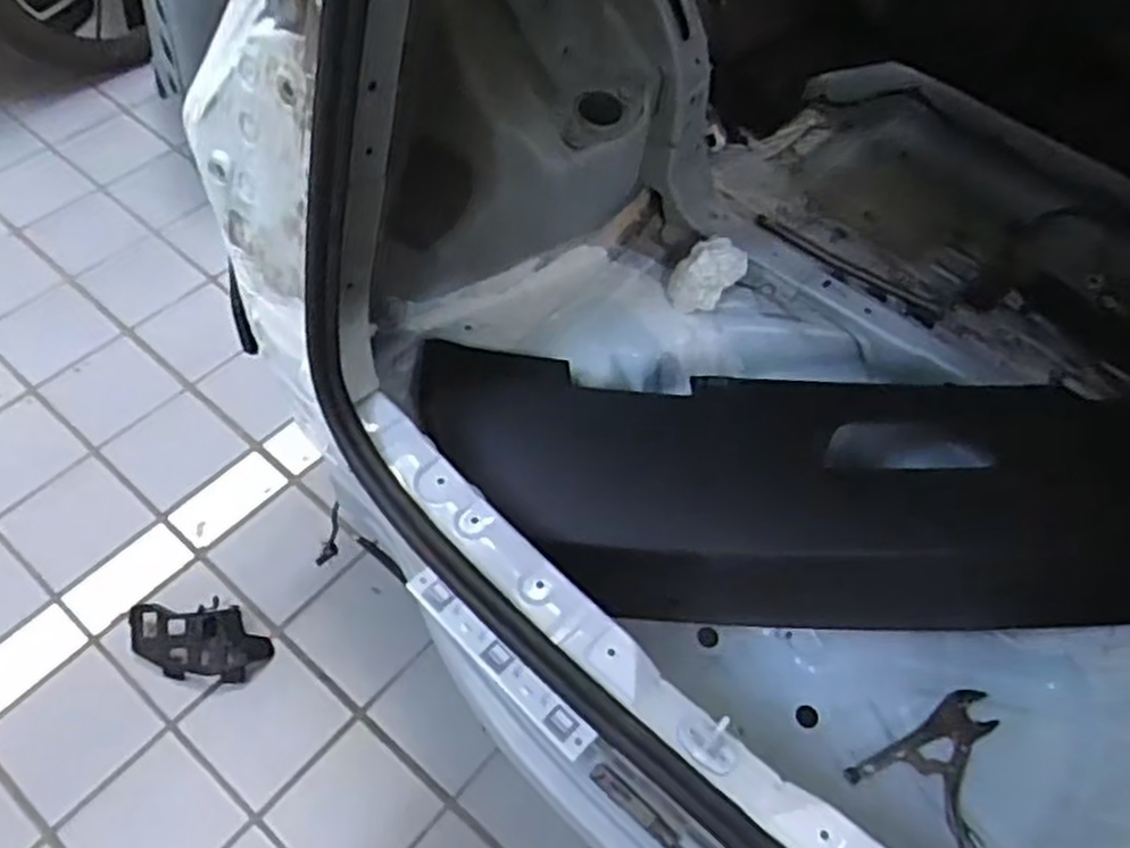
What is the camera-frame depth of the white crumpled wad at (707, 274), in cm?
124.1
